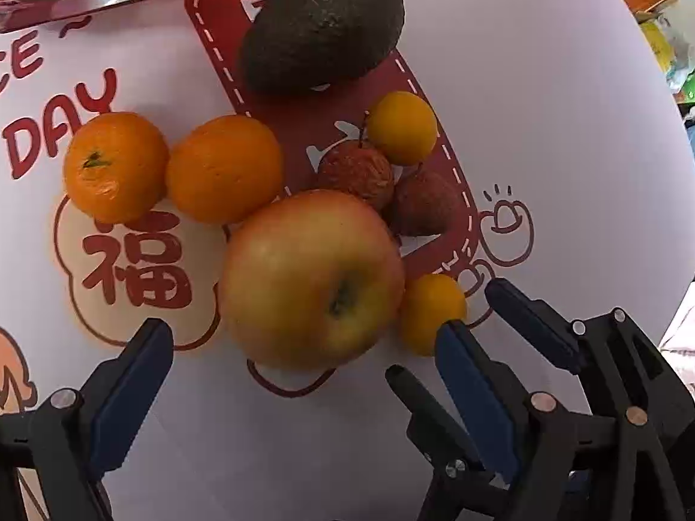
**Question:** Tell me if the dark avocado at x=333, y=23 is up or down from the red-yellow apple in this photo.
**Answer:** Up

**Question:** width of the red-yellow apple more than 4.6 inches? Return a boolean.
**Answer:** False

